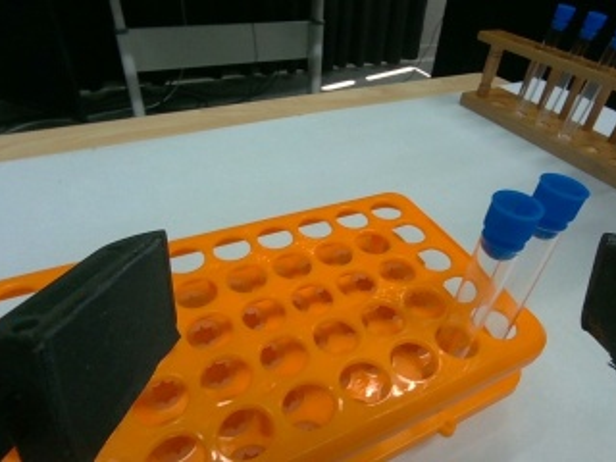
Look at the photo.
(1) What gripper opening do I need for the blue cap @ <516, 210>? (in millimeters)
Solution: 15 millimeters
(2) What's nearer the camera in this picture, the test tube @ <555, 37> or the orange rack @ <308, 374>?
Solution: The orange rack
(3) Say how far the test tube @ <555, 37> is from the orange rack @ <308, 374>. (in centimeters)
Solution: 43.4 centimeters
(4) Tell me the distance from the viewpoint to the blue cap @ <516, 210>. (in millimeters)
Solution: 130 millimeters
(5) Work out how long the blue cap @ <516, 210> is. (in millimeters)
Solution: 23 millimeters
